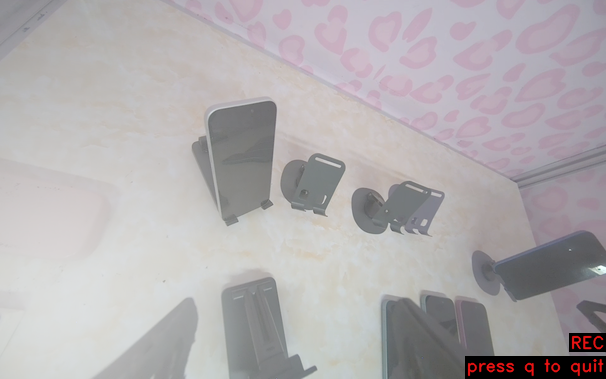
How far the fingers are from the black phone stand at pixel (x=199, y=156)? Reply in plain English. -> Distance is 27.2 centimeters.
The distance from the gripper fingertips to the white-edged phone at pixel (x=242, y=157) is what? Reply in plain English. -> 16.7 centimeters in a straight line.
